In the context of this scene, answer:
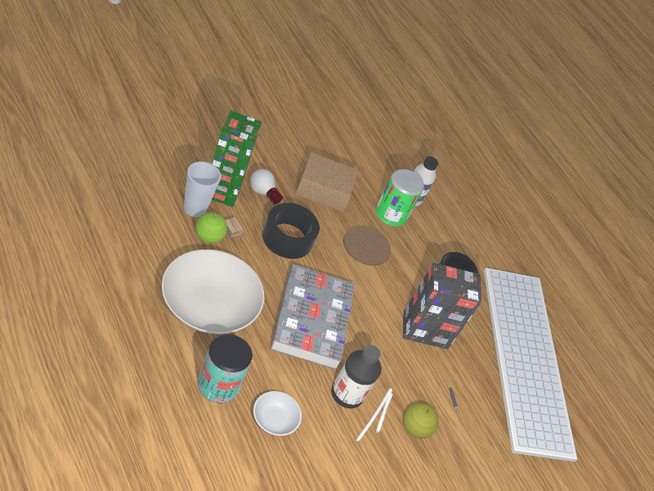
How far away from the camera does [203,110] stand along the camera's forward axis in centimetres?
199.2

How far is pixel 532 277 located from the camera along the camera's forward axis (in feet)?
6.361

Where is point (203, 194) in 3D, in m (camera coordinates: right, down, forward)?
(-0.239, -0.099, 1.725)

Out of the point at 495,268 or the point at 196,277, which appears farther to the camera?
the point at 495,268

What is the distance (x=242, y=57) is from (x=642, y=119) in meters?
1.148

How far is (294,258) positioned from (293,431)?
15.83 inches

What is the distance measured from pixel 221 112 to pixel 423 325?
0.690 metres

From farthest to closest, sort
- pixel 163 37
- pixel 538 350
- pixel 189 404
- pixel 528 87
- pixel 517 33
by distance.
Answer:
1. pixel 517 33
2. pixel 528 87
3. pixel 163 37
4. pixel 538 350
5. pixel 189 404

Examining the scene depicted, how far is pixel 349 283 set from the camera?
1.751 m

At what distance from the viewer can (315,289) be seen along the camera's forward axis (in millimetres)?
1717

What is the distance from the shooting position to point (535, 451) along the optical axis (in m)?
1.645

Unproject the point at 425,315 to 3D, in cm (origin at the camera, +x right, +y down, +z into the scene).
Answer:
(18.7, 13.2, 168.1)

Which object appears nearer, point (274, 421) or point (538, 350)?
point (274, 421)

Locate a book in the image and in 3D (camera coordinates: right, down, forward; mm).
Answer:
(313, 317), at (-25, 135, 1672)

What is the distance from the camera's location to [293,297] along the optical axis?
168.8cm

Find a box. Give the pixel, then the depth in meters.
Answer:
(441, 306), 1.657 meters

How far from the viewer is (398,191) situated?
1.856 meters

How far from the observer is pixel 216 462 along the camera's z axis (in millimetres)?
1461

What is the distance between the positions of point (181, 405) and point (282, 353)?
22.2cm
